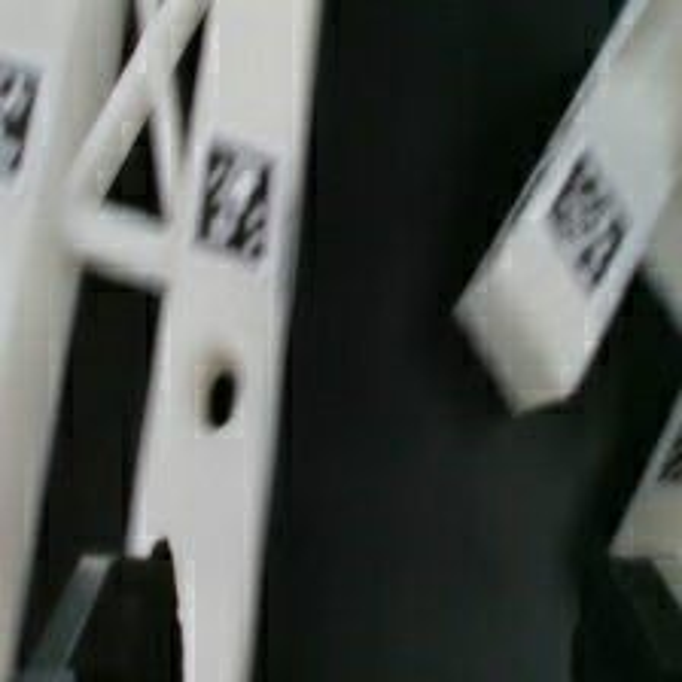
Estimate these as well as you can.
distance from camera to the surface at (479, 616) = 15.8 centimeters
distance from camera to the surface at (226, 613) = 12.7 centimeters
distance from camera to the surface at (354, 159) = 17.8 centimeters
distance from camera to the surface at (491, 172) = 18.2 centimeters
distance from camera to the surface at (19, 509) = 14.5 centimeters
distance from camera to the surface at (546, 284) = 14.4 centimeters
